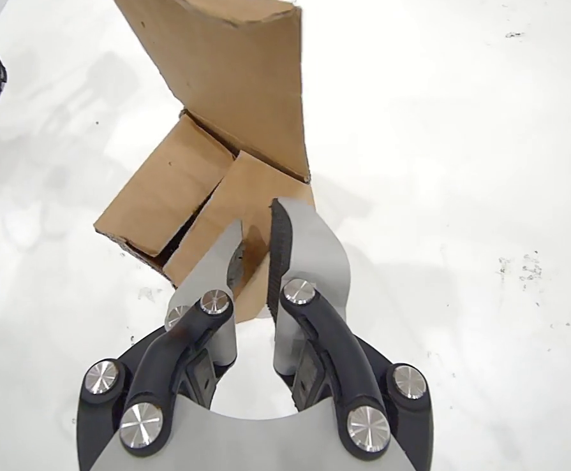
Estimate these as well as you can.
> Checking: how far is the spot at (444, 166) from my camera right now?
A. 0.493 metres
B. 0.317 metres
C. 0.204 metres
C
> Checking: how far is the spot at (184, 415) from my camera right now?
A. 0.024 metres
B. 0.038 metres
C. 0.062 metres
C
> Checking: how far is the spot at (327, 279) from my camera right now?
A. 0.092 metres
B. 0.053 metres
A
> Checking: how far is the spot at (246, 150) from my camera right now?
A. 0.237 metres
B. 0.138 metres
B
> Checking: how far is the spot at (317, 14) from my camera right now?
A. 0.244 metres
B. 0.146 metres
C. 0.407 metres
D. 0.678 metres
A
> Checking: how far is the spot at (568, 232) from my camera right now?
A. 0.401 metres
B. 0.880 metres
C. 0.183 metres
C
